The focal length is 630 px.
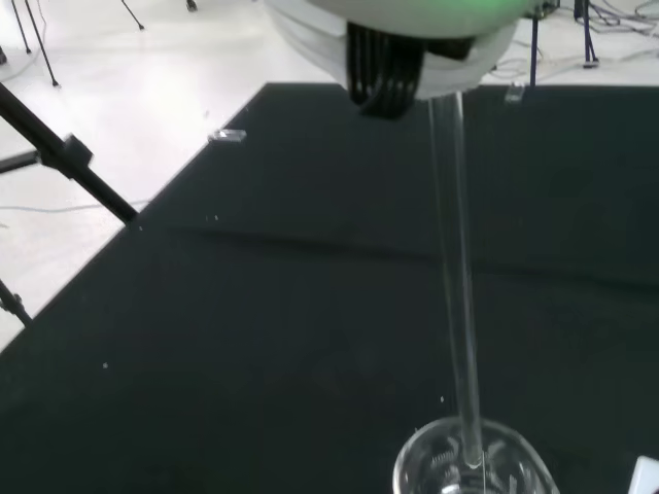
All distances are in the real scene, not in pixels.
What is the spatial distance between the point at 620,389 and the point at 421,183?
0.946ft

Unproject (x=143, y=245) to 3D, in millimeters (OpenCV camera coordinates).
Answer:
(-189, -3, 631)

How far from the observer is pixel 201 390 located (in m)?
0.47

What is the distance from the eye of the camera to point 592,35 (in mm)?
2487

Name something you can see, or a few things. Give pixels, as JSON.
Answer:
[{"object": "rod", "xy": [458, 298]}, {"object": "beaker", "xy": [478, 471]}]

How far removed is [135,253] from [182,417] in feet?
0.72

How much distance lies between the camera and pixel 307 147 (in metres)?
0.73

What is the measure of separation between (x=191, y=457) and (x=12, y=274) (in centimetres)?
163.1

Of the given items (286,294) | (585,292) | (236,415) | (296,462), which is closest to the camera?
(296,462)

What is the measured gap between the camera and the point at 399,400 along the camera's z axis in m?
0.44

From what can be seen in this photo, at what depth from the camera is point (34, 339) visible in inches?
21.53

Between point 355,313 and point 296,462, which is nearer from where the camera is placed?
point 296,462

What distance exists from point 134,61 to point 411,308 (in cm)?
294.6

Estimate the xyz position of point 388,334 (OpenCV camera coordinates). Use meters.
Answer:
(0.044, 0.068, 0.487)

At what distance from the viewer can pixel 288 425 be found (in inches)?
17.20

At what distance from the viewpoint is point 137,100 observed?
8.946 ft

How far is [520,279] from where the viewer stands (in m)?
0.51

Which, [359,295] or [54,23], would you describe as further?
[54,23]
